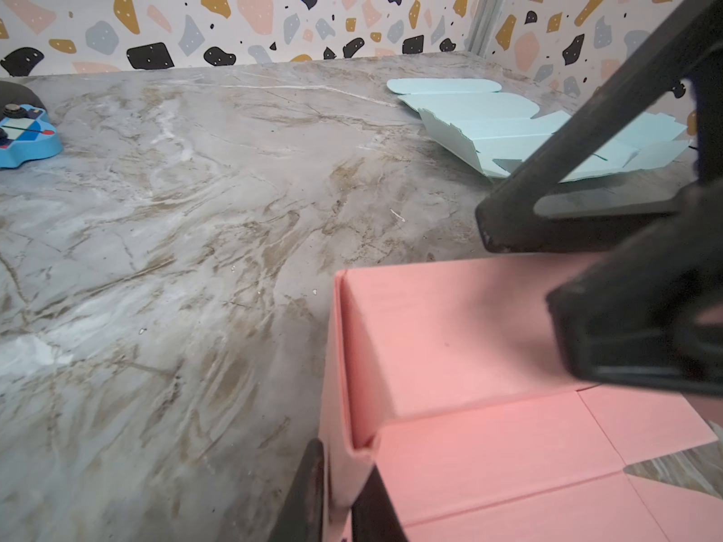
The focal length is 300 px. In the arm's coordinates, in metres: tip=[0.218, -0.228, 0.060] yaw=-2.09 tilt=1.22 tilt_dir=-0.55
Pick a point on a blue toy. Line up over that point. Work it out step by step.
Blue toy: at (17, 140)
Going straight down, the gripper lands at: (333, 461)
Gap right in the image ≈ -0.258 m
Gap up in the image ≈ 0.230 m
Image right, in the arm's axes = (cos(yaw), sin(yaw)) = (cos(-2.09), sin(-2.09)) = (-0.496, -0.868)
Image up, in the arm's axes = (-sin(yaw), cos(yaw)) = (0.868, -0.496)
Move = gap right * image right + gap up * image up = -0.258 * (-0.496, -0.868) + 0.230 * (0.868, -0.496) = (0.328, 0.110) m
Target = tip + move = (0.218, -0.228) + (0.328, 0.110) = (0.546, -0.118) m
Length of the move = sqrt(0.328^2 + 0.110^2) = 0.346 m
Already lined up (within 0.02 m)? 0.346 >= 0.02, so no
